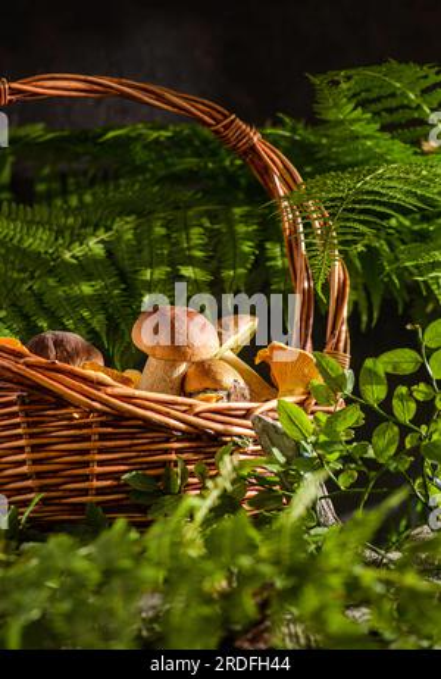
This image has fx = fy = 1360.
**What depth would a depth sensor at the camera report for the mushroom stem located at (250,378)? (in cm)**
122.6 centimeters

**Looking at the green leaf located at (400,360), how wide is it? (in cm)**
1.9 centimeters

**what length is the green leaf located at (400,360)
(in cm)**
3.4 centimeters

